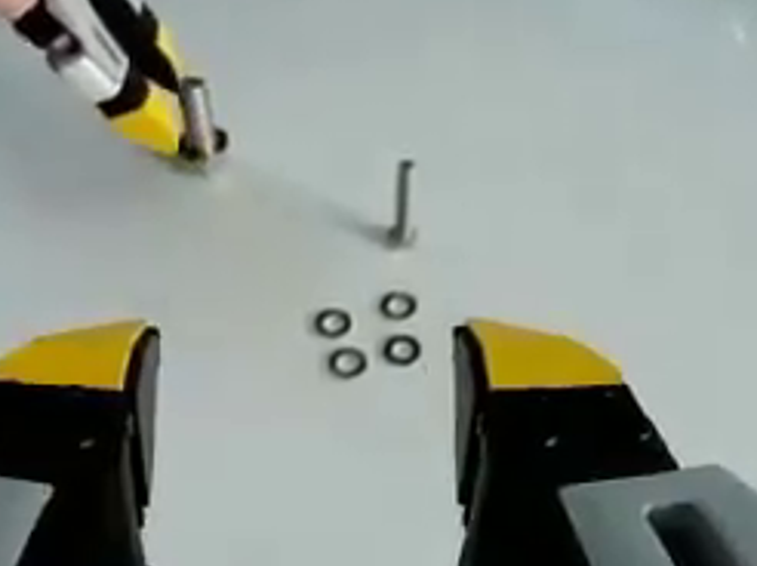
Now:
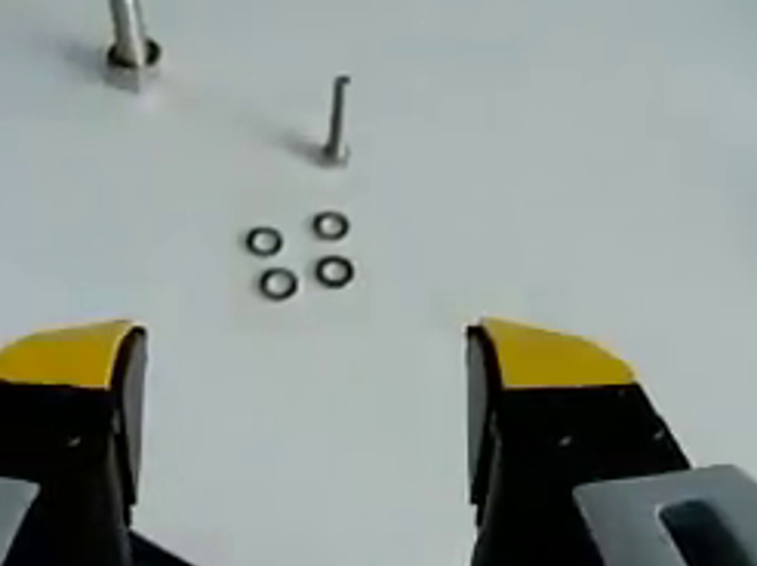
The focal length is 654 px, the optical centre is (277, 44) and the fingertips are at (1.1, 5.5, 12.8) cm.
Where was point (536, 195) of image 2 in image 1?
[599, 265]
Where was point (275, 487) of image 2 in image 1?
[337, 555]
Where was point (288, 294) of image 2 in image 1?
[356, 373]
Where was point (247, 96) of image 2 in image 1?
[314, 181]
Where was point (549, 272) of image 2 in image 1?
[611, 340]
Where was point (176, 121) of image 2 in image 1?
[245, 206]
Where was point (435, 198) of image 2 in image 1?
[499, 273]
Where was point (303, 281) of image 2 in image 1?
[371, 360]
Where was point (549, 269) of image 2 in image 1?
[613, 331]
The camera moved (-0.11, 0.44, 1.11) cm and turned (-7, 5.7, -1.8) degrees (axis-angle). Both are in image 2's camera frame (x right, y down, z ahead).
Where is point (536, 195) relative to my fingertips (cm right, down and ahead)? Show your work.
In image 1: (599, 265)
Lens distortion: too large to triangulate
Estimated depth ≈ 33.2 cm
Right of the camera ≈ 14.2 cm
Down from the camera ≈ 8.3 cm
From the fingertips = (right, down, depth) − fingertips = (14.2, 8.3, 33.2) − (1.1, 5.5, 12.8) = (13.1, 2.8, 20.4) cm
If I closed now, would that point be between the fingertips? no
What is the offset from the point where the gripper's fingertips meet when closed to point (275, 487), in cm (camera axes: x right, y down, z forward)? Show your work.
In image 1: (337, 555)
Lens distortion: too large to triangulate
Estimated depth ≈ 21.4 cm
Right of the camera ≈ -0.1 cm
Down from the camera ≈ 17.5 cm
From the fingertips = (right, down, depth) − fingertips = (-0.1, 17.5, 21.4) − (1.1, 5.5, 12.8) = (-1.2, 12.0, 8.6) cm
If I closed now, would that point be between the fingertips? no
